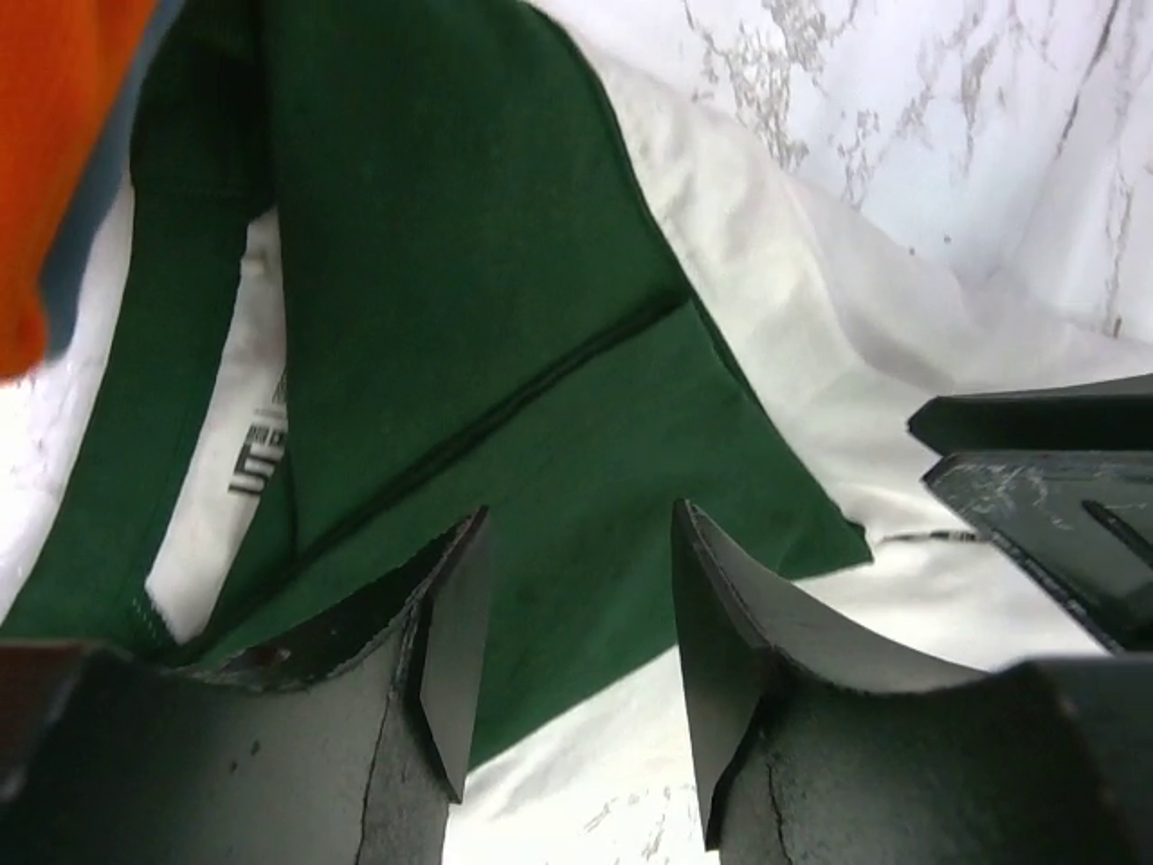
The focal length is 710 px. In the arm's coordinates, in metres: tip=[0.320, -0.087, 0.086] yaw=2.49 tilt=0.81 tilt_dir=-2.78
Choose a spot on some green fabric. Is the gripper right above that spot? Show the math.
Green fabric: at (501, 346)
Where the gripper would land: (465, 453)
Error right in the picture: about 0.012 m
Error up in the picture: about 0.030 m
Picture right, in the arm's axes = (cos(yaw), sin(yaw)) = (cos(2.49), sin(2.49)) = (-0.795, 0.606)
Picture up, in the arm's axes = (-sin(yaw), cos(yaw)) = (-0.606, -0.795)
Move = error right * picture right + error up * picture up = 0.012 * (-0.795, 0.606) + 0.030 * (-0.606, -0.795) = (-0.028, -0.017) m
New position = tip + move = (0.320, -0.087) + (-0.028, -0.017) = (0.292, -0.104) m
Distance to move = sqrt((-0.028)^2 + (-0.017)^2) = 0.033 m
Lined up (within 0.02 m)? 0.033 >= 0.02, so no
